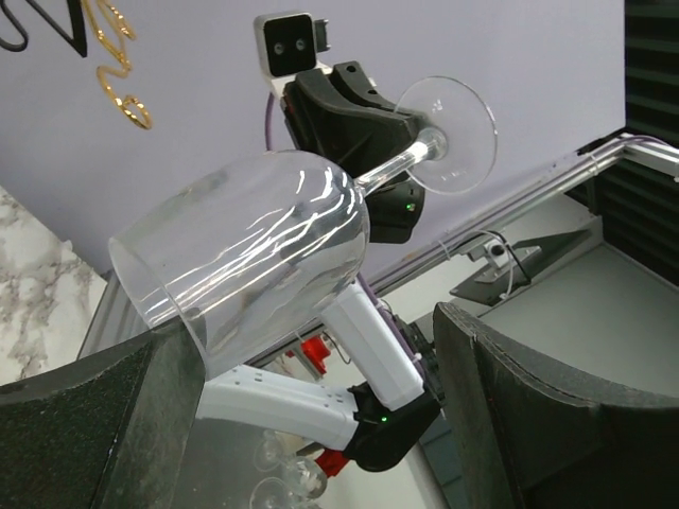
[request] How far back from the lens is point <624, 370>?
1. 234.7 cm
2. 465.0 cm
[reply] 1.
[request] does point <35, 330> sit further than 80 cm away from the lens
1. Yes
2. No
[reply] 2.
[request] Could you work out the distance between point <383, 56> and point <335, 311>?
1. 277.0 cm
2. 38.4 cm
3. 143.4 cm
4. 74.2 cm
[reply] 2.
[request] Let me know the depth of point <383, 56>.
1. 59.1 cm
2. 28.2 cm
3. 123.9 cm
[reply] 1.
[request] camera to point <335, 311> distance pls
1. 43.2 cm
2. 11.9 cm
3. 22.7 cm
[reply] 1.
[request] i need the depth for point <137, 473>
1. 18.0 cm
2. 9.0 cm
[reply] 2.
